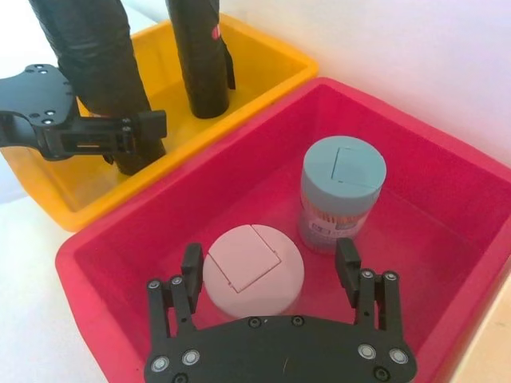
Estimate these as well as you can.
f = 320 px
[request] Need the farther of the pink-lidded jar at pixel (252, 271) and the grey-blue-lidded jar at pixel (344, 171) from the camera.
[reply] grey-blue-lidded jar
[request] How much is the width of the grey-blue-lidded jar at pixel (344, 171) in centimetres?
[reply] 4.5
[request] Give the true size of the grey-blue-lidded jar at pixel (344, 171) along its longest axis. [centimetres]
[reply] 6.8
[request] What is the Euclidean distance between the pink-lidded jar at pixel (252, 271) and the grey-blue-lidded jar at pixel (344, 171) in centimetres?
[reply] 7.9
